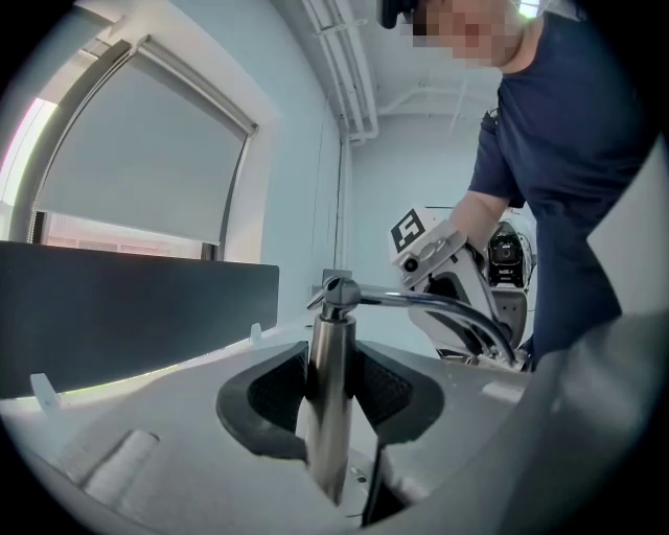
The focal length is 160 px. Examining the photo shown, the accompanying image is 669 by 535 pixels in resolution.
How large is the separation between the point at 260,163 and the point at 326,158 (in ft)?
2.818

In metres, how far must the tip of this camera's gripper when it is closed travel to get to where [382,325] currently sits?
0.701

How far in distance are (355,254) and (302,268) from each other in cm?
97.6

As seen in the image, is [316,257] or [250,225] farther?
[316,257]

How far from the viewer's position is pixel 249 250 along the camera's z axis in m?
0.597

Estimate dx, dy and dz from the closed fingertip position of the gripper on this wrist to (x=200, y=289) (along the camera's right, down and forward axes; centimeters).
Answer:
(-32.6, 0.4, 20.0)

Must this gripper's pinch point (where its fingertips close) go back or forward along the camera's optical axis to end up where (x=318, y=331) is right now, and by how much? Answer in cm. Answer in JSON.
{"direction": "back", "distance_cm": 1.8}

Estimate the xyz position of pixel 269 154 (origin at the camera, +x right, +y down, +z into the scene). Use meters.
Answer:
(-0.295, -0.518, 0.609)

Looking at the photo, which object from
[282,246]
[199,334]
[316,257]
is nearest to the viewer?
[199,334]

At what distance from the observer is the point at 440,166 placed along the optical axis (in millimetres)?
1574

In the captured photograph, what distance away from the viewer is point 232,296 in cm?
40.0

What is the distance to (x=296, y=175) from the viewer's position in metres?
0.811

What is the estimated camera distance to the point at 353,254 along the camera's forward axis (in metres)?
1.798

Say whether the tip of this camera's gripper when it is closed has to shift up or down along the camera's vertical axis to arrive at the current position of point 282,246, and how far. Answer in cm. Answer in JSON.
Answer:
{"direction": "up", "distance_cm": 15.0}

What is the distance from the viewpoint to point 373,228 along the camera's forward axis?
1.763 m

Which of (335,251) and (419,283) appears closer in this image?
(419,283)

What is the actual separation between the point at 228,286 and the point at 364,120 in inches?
91.96

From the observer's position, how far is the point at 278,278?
0.585m

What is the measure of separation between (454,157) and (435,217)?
7.947ft

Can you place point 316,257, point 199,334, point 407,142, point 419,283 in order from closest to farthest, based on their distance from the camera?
point 419,283
point 199,334
point 316,257
point 407,142

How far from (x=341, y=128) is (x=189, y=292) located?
2.270 m

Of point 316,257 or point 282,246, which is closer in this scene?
point 282,246

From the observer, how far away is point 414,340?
1.756 feet

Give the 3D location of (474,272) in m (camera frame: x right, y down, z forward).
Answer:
(0.145, 0.006, 0.131)

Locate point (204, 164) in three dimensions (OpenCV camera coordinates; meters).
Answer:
(-0.538, -0.425, 0.480)

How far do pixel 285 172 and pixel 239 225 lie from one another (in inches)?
13.85

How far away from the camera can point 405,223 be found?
0.713 feet
